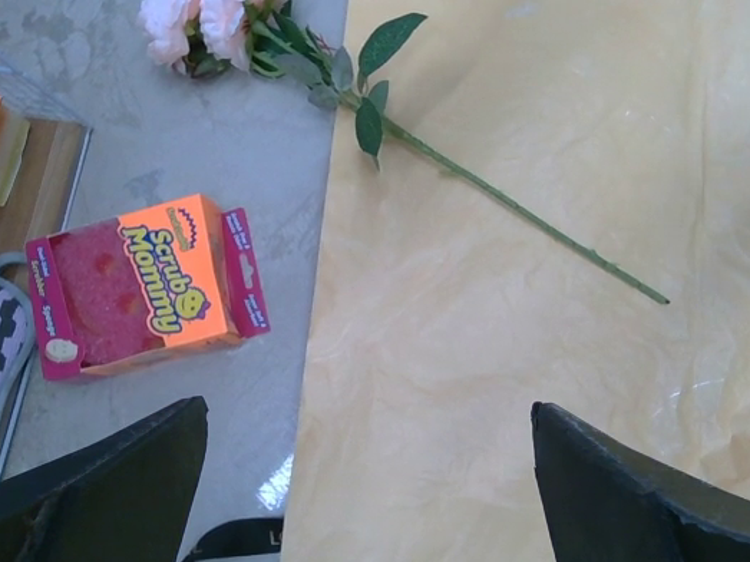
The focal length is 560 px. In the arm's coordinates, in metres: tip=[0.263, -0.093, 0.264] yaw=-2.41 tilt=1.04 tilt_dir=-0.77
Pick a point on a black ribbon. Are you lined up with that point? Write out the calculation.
Black ribbon: pixel (253, 536)
Going straight down, the gripper lands at: (423, 422)
Offset right in the image ≈ -0.120 m
Offset up in the image ≈ -0.079 m
Image right, in the arm's axes = (cos(yaw), sin(yaw)) = (cos(-2.41), sin(-2.41)) = (-0.744, -0.668)
Image up, in the arm's axes = (-sin(yaw), cos(yaw)) = (0.668, -0.744)
Move = offset right * image right + offset up * image up = -0.120 * (-0.744, -0.668) + (-0.079) * (0.668, -0.744) = (0.037, 0.139) m
Target = tip + move = (0.263, -0.093) + (0.037, 0.139) = (0.300, 0.046) m
Distance to move = sqrt(0.037^2 + 0.139^2) = 0.144 m
Lined up (within 0.02 m)? 0.144 >= 0.02, so no
